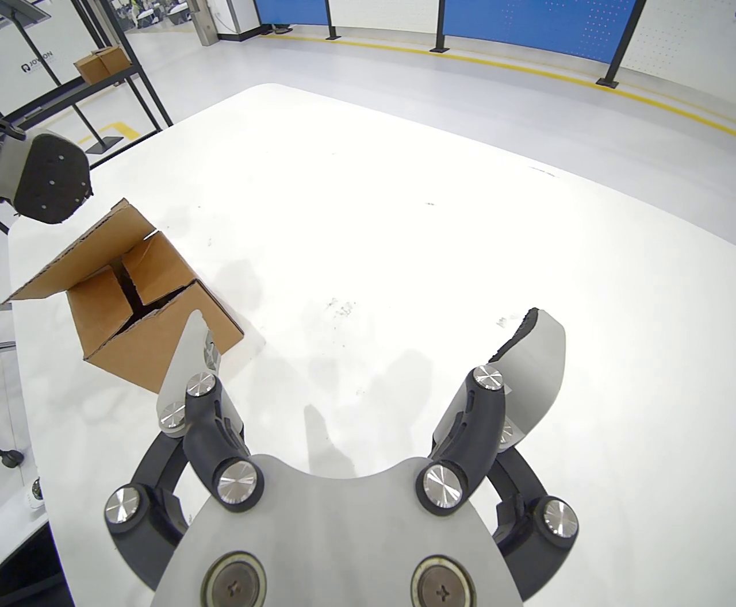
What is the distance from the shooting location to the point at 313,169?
387mm

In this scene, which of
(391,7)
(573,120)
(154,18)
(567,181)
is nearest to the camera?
(567,181)

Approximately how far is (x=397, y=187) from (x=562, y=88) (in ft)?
7.685

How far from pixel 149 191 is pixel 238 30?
174.87 inches

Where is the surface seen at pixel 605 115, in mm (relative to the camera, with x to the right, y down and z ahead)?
(1529, -1122, 1474)

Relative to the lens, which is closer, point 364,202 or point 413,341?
point 413,341

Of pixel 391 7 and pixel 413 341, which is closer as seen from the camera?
pixel 413 341

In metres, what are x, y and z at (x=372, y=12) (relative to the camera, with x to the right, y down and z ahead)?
(0.217, -2.789, 2.447)

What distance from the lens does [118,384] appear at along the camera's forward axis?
0.246 meters

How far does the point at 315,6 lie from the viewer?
2.716 meters

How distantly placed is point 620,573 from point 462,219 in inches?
11.41

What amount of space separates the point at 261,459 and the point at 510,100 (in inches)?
92.98

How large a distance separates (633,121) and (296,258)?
90.10 inches

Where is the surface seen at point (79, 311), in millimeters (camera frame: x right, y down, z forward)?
(-185, 6, 185)

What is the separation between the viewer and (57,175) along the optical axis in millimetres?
175

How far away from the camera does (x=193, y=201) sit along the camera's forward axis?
1.267 ft

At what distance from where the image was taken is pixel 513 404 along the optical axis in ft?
0.241

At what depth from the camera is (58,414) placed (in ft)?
0.783

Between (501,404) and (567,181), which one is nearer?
(501,404)

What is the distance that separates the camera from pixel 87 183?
190mm

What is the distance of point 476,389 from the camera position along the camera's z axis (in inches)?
2.92

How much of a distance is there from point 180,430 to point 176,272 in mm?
133

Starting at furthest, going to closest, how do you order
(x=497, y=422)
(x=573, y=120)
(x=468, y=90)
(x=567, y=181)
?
(x=468, y=90) > (x=573, y=120) > (x=567, y=181) > (x=497, y=422)
